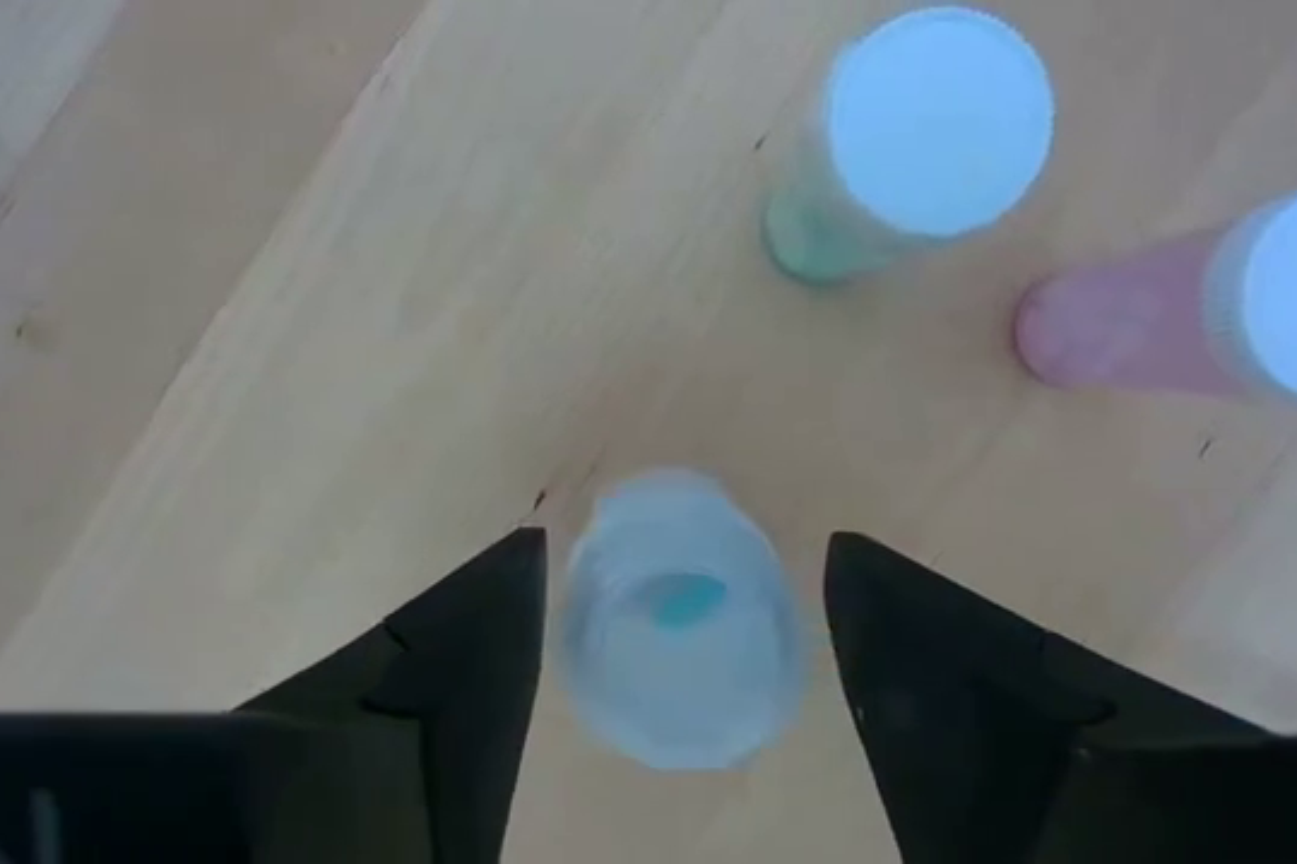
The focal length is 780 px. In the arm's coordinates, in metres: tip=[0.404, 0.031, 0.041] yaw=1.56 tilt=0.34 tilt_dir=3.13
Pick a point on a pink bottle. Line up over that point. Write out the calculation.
Pink bottle: at (1233, 311)
Going straight down, the gripper lands at: (690, 573)
Gap right in the image ≈ 0.065 m
Gap up in the image ≈ 0.034 m
Image right, in the arm's axes = (cos(yaw), sin(yaw)) = (cos(1.56), sin(1.56)) = (0.011, 1.000)
Image up, in the arm's axes = (-sin(yaw), cos(yaw)) = (-1.000, 0.011)
Move = gap right × image right + gap up × image up = 0.065 × (0.011, 1.000) + 0.034 × (-1.000, 0.011) = (-0.033, 0.065) m
Goal = tip + move = (0.404, 0.031) + (-0.033, 0.065) = (0.371, 0.096) m
Distance to move = √((-0.033)² + 0.065²) = 0.073 m
Lined up already (within 0.02 m)? 0.073 ≥ 0.02, so no
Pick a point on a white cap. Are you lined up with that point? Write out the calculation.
White cap: at (939, 97)
Going straight down, the gripper lands at: (690, 573)
Gap right in the image ≈ 0.026 m
Gap up in the image ≈ 0.057 m
Image right, in the arm's axes = (cos(yaw), sin(yaw)) = (cos(1.56), sin(1.56)) = (0.011, 1.000)
Image up, in the arm's axes = (-sin(yaw), cos(yaw)) = (-1.000, 0.011)
Move = gap right × image right + gap up × image up = 0.026 × (0.011, 1.000) + 0.057 × (-1.000, 0.011) = (-0.057, 0.027) m
Goal = tip + move = (0.404, 0.031) + (-0.057, 0.027) = (0.347, 0.058) m
Distance to move = √((-0.057)² + 0.027²) = 0.063 m
Lined up (within 0.02 m)? 0.063 ≥ 0.02, so no
